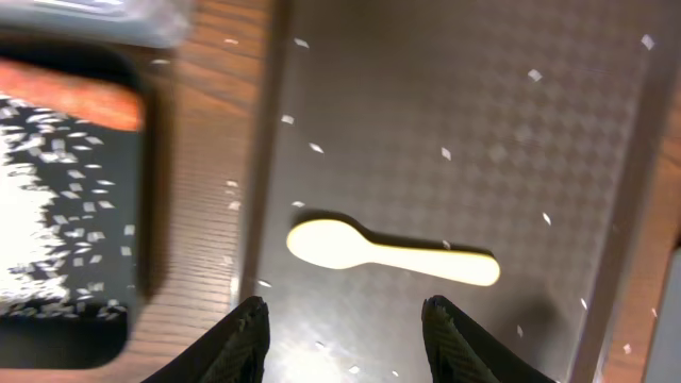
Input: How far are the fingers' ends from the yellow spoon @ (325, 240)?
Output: I estimate 146 millimeters.
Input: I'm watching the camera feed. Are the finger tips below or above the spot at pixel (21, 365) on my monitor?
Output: The finger tips appear above the spot at pixel (21, 365) in the photo.
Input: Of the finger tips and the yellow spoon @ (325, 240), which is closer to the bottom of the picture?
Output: The finger tips are nearer the bottom of the picture than the yellow spoon @ (325, 240).
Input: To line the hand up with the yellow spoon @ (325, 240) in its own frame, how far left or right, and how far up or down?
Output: Go 12 millimeters to the left and 64 millimeters down.
